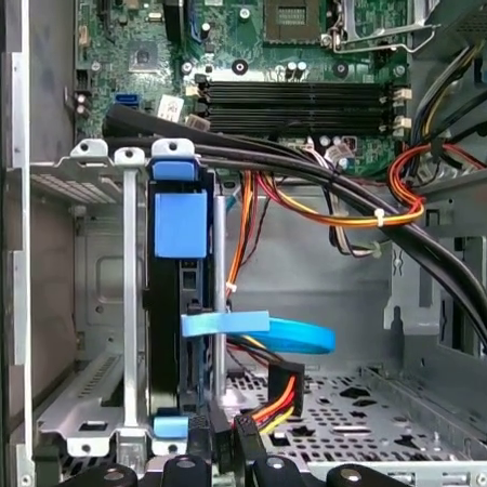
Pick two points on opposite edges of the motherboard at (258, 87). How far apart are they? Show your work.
True span: about 22.9 cm
Opposite edges: (76, 87), (395, 87)
Span in the image = 395 - 76 = 319 px
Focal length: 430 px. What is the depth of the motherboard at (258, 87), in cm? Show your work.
Distance from the camera = focal length * true span / span in the image = 430 * 22.9 / 319 = 30.9 cm
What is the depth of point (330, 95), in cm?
31.0
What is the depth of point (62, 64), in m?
0.284
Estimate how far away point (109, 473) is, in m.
0.110
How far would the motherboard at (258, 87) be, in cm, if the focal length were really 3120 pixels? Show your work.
Distance from the camera = focal length * true span / span in the image = 3120 * 22.9 / 319 = 224.0 cm
